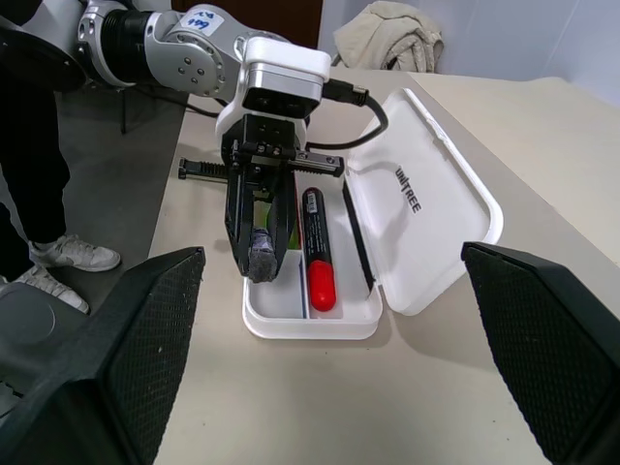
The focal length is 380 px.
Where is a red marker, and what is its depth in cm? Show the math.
Position in the image: (322, 283)
Edges: (304, 251), (328, 248)
Apparent span = √((328 − 304)² + (251 − 248)²) = 24 px
Physical span ≈ 1.7 cm
Depth = focal length × physical span ÷ apparent span = 380 × 1.7 ÷ 24 = 26.9 cm
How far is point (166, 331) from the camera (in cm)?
7.5
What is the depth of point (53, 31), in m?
0.272
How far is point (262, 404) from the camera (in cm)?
20.3
